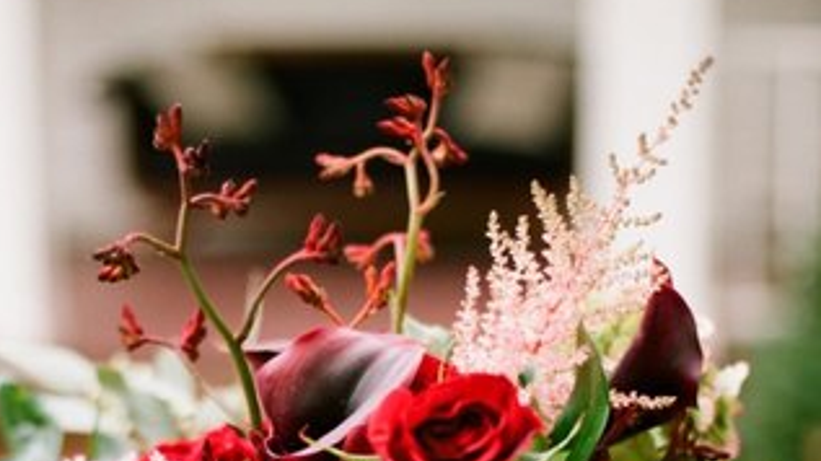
* **the white astilbe plume located at (x=563, y=278) width, estimated (cm):** 5.9
